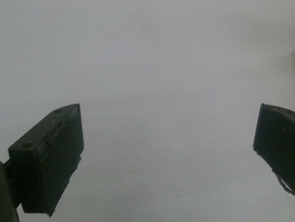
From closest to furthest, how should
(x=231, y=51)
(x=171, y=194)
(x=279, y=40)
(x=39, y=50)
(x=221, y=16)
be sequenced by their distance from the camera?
1. (x=171, y=194)
2. (x=39, y=50)
3. (x=231, y=51)
4. (x=279, y=40)
5. (x=221, y=16)

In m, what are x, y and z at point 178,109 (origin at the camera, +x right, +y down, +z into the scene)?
(0.027, -0.001, 0.182)

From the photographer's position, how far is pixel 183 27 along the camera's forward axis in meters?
0.263

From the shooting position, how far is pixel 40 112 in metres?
0.163

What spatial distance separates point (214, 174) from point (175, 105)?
0.216ft

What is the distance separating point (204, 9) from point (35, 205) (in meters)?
0.317

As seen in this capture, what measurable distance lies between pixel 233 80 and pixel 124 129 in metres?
0.126

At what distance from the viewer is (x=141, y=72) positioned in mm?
205

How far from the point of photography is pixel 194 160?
0.154 m

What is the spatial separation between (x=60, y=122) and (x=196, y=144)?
0.112m

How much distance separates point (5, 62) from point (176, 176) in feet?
0.596

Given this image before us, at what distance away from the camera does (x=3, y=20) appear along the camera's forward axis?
0.229 metres

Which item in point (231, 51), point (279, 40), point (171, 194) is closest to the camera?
point (171, 194)

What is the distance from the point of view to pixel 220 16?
0.960ft

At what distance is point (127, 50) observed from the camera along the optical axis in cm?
22.3

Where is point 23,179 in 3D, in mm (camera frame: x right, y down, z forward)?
(-38, 21, 64)

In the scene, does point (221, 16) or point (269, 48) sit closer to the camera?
point (269, 48)

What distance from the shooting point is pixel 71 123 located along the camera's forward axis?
86 mm

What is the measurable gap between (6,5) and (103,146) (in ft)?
0.745

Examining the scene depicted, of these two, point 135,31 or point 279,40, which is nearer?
point 135,31

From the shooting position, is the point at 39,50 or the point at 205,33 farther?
the point at 205,33

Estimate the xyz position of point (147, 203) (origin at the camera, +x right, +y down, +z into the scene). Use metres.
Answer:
(0.000, 0.058, 0.132)

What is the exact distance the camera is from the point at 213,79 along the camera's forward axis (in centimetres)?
21.2
